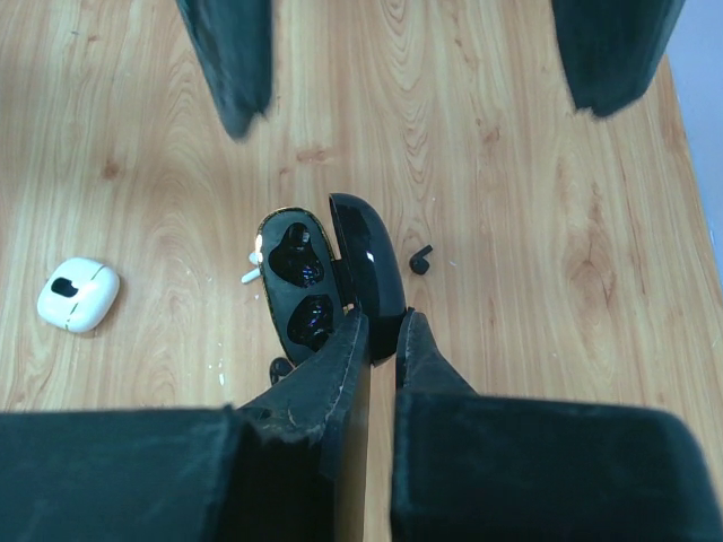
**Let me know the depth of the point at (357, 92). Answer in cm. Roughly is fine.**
48 centimetres.

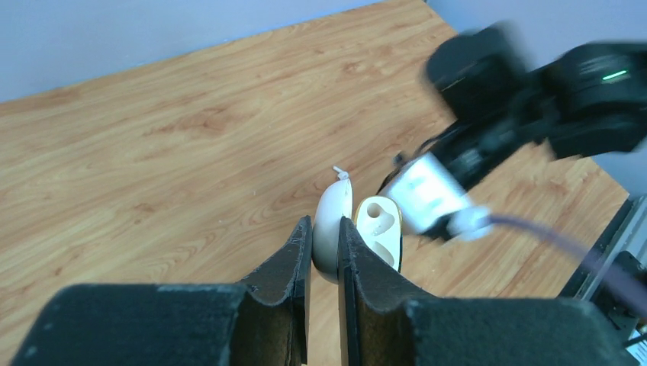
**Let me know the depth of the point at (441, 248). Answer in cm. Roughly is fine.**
52 centimetres.

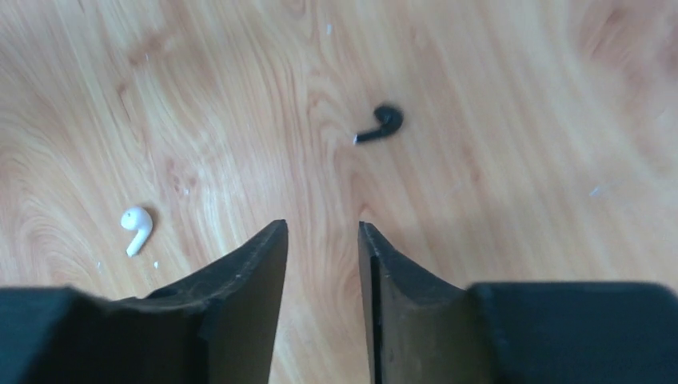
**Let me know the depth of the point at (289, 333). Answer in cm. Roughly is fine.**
21 centimetres.

